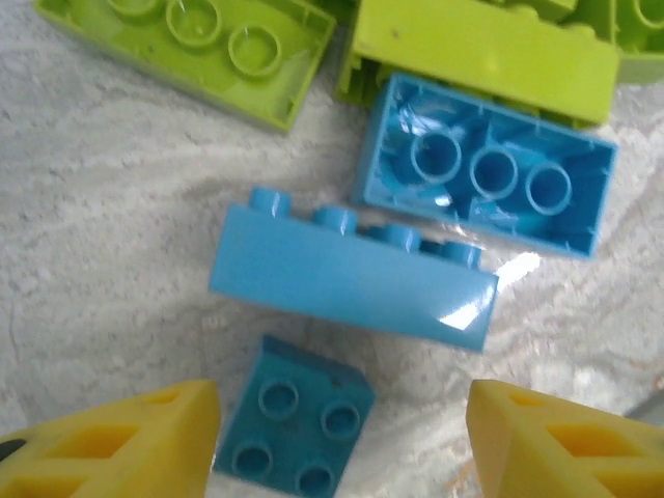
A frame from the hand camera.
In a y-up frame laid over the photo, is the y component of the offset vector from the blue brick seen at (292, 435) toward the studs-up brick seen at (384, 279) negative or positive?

Positive.

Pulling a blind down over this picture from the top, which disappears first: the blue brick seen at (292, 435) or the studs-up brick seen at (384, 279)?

The studs-up brick.

